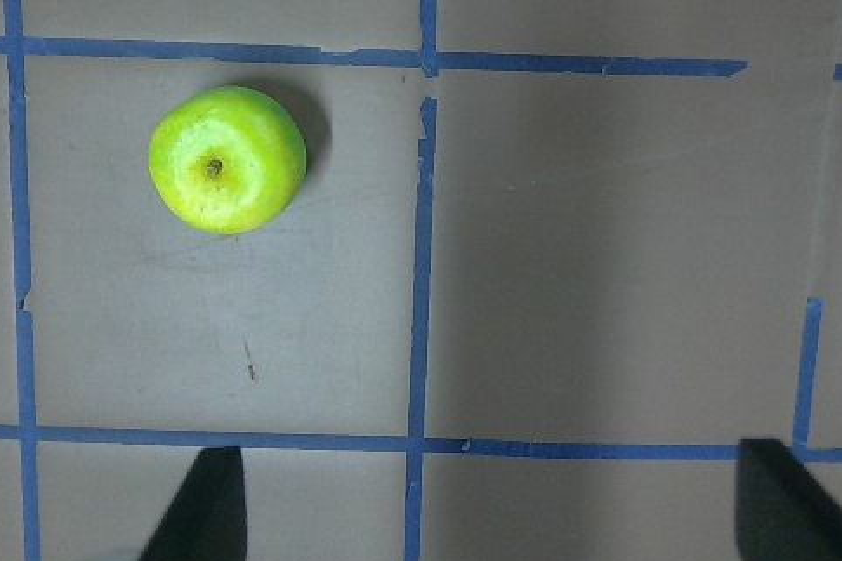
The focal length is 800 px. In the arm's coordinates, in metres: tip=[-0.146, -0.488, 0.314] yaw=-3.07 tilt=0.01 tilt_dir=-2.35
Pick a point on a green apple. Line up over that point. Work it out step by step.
Green apple: at (228, 150)
Going straight down, the gripper lands at: (443, 209)
Gap right in the picture ≈ -0.111 m
Gap up in the picture ≈ 0.043 m
Picture right, in the arm's axes = (cos(yaw), sin(yaw)) = (cos(-3.07), sin(-3.07)) = (-0.997, -0.072)
Picture up, in the arm's axes = (-sin(yaw), cos(yaw)) = (0.072, -0.997)
Move = gap right * picture right + gap up * picture up = -0.111 * (-0.997, -0.072) + 0.043 * (0.072, -0.997) = (0.114, -0.035) m
Target = tip + move = (-0.146, -0.488) + (0.114, -0.035) = (-0.032, -0.523) m
Distance to move = sqrt(0.114^2 + (-0.035)^2) = 0.119 m
Lined up to begin with (within 0.02 m)? 0.119 >= 0.02, so no
